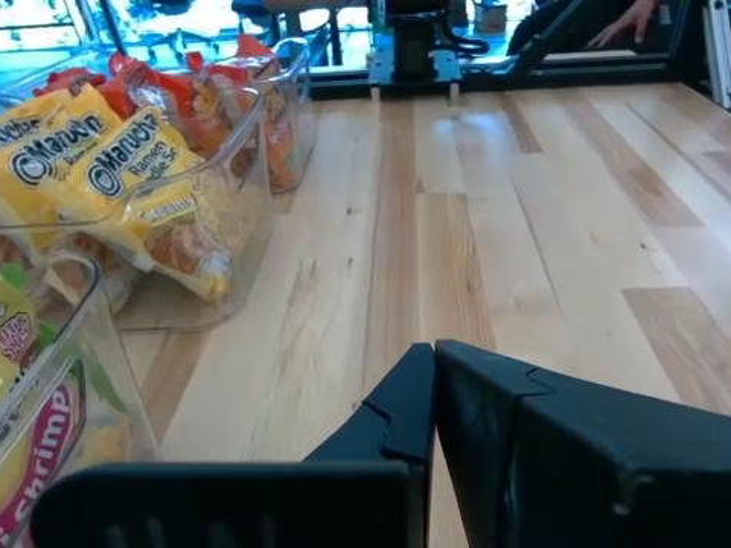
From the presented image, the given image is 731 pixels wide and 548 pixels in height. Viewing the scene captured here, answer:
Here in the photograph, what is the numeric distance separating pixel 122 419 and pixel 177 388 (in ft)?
0.218

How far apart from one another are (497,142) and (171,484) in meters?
0.547

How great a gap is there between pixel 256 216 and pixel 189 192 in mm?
94

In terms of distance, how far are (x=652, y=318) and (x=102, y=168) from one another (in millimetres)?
349

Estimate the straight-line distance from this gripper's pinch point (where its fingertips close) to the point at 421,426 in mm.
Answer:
43

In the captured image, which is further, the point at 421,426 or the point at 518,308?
the point at 518,308

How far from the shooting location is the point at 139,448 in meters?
0.233

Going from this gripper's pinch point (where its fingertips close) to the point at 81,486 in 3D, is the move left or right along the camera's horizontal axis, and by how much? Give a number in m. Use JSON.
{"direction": "left", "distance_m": 0.035}

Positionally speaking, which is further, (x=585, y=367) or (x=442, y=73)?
(x=442, y=73)

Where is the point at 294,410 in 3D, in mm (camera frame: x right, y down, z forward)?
(-37, 71, 258)

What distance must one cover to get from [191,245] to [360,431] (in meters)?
0.271

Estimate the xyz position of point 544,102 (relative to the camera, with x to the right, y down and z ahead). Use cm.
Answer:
(23.3, -22.3, 63.1)

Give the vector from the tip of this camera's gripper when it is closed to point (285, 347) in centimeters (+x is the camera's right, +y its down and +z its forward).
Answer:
(-6.2, 2.4, 19.0)

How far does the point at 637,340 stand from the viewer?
271mm

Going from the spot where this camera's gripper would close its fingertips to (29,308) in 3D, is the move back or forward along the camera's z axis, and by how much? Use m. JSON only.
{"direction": "forward", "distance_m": 0.069}

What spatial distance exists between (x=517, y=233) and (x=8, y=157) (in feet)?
1.107

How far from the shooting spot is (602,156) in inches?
18.88

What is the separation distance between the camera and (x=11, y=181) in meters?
0.288

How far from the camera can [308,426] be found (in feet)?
0.813

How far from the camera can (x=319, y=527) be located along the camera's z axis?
36 mm

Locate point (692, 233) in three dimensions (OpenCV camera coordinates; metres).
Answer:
(0.242, -0.030, 0.353)

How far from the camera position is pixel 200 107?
0.438 meters

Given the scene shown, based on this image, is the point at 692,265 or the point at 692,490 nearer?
the point at 692,490

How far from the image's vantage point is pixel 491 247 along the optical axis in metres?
0.365

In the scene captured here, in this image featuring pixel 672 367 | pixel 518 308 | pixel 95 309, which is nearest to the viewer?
pixel 95 309

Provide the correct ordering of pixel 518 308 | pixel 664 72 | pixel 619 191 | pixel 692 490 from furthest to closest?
pixel 664 72 → pixel 619 191 → pixel 518 308 → pixel 692 490

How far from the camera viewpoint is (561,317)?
11.58 inches
